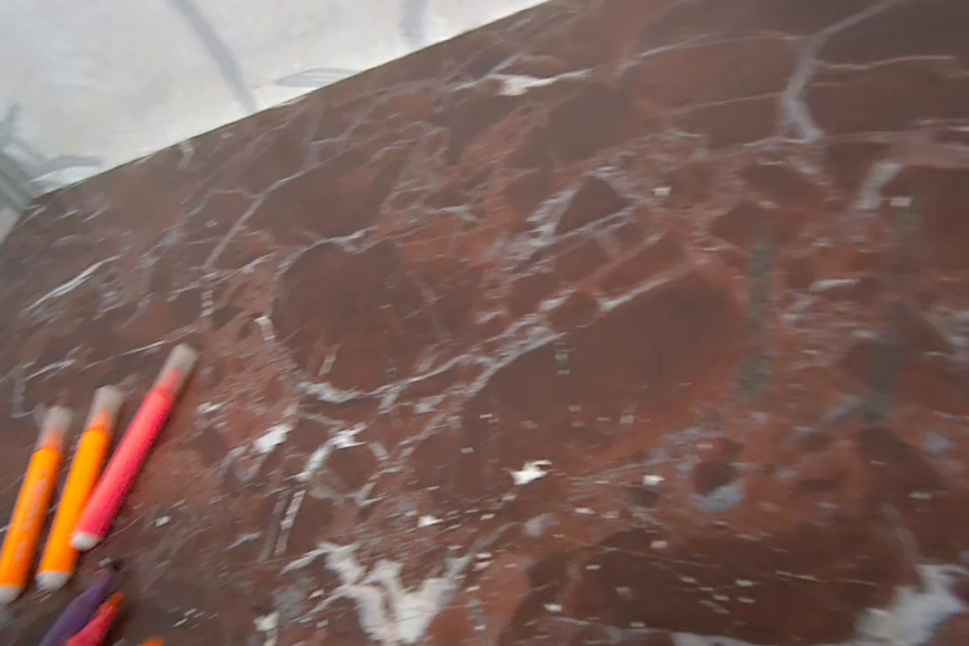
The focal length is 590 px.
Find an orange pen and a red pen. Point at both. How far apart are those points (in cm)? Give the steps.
Orange pen: at (12, 566), depth ≈ 36.2 cm
Red pen: at (123, 468), depth ≈ 36.8 cm
Gap across the image ≈ 8.6 cm
Depth gap = 36.8 - 36.2 = 0.6 cm
Total distance = √(gap across the image² + depth gap²) = √(8.6² + 0.6²) = 8.6 cm
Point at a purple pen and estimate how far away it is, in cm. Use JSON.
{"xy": [88, 602], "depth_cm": 31.8}
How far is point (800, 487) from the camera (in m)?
0.213
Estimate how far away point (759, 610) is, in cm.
19.8
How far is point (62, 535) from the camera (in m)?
0.354
